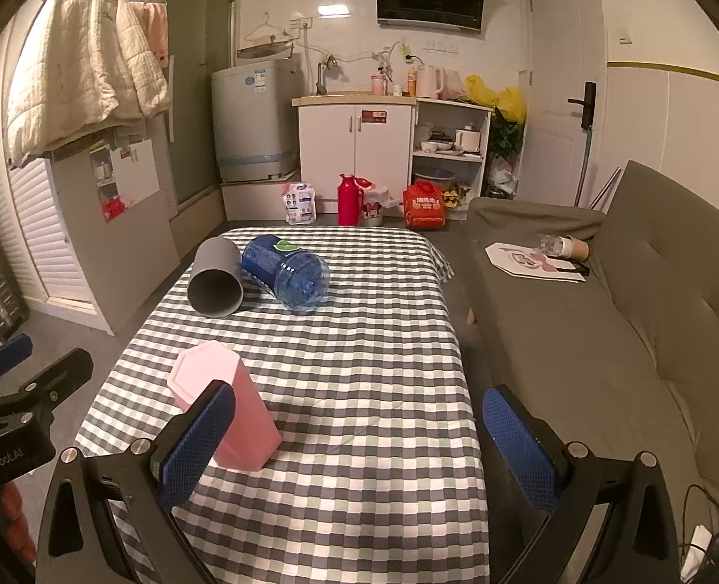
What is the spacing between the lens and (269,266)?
0.335m

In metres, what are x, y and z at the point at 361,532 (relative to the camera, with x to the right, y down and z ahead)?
(0.001, 0.166, 0.157)

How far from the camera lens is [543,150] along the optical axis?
141.5cm

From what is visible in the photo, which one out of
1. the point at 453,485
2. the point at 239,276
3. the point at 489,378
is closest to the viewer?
the point at 453,485

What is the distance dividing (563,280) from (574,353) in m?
0.326

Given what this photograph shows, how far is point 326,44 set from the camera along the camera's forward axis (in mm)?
1582

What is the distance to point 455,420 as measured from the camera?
0.760 ft

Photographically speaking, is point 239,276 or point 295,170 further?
point 295,170

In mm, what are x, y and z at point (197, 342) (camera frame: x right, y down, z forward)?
(-188, 58, 305)

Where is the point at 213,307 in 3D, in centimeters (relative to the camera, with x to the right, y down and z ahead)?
(-18.6, 1.9, 34.9)

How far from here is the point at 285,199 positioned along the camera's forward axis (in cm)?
176.7

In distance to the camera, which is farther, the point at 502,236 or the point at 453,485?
the point at 502,236

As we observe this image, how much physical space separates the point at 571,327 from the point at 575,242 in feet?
1.388

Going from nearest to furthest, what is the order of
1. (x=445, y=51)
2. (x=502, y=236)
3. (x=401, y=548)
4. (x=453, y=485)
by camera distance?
(x=401, y=548)
(x=453, y=485)
(x=502, y=236)
(x=445, y=51)

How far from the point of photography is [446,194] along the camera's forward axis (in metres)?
1.849

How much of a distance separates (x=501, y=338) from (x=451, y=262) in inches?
34.43

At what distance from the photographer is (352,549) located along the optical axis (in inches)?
5.75

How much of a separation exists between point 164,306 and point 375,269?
1.021ft

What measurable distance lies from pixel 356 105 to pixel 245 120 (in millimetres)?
681

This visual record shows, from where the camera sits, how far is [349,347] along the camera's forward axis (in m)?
0.305

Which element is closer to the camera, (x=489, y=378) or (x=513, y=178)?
(x=489, y=378)

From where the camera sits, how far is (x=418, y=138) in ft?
5.804

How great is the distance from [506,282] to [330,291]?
1.954 ft
